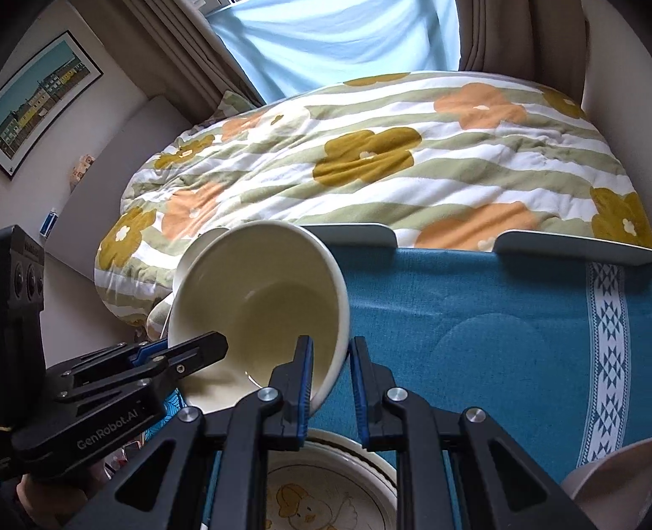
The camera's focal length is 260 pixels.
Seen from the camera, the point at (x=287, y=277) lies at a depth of 156 millimeters.
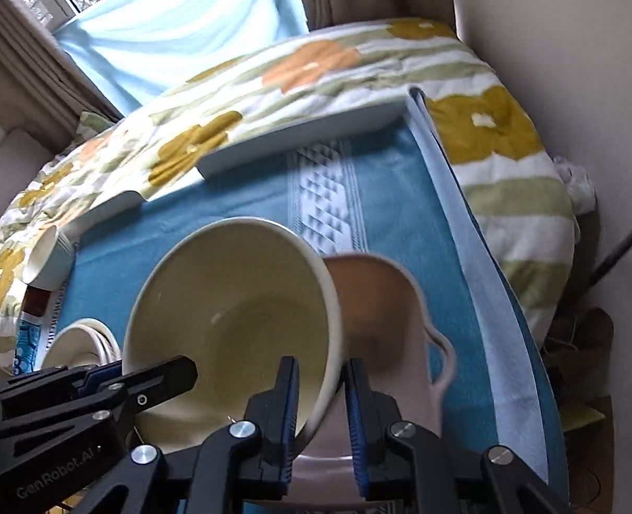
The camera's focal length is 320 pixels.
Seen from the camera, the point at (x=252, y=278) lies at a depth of 154 millimeters.
